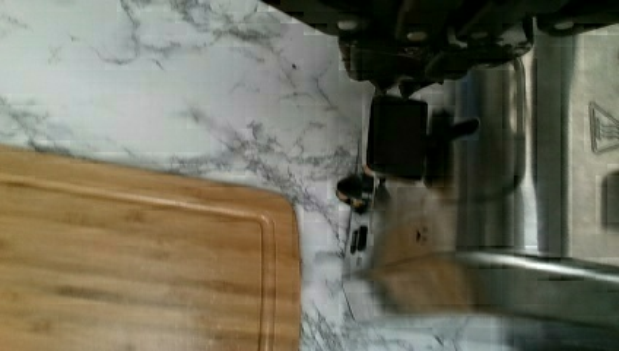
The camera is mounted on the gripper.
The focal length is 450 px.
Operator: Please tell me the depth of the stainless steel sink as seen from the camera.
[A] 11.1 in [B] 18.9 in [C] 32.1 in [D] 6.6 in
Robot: [D] 6.6 in
